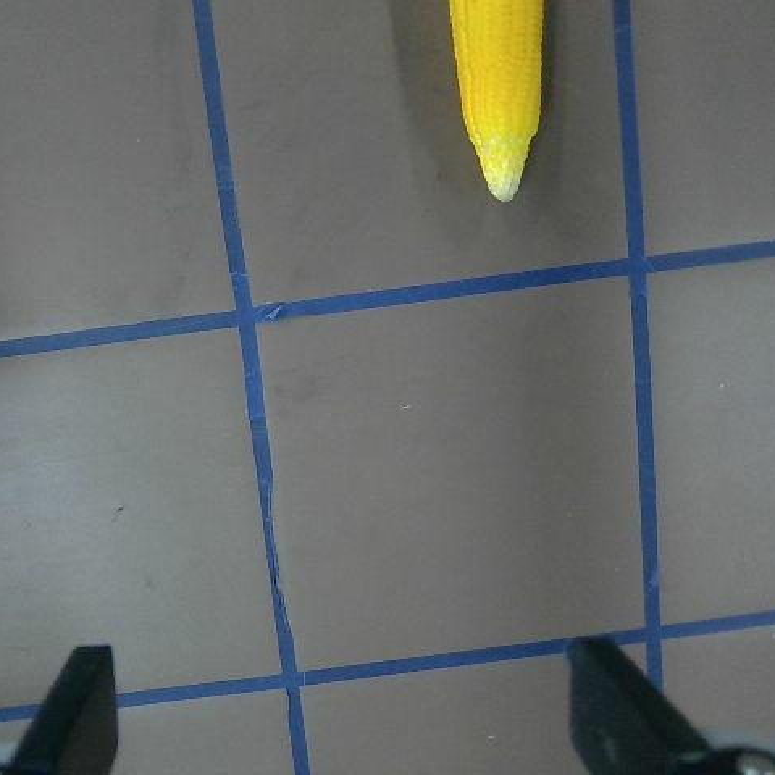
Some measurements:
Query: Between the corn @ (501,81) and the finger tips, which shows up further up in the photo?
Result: The corn @ (501,81)
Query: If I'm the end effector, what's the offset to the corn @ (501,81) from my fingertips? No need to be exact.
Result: Right by 10 cm, up by 19 cm, forward by 25 cm
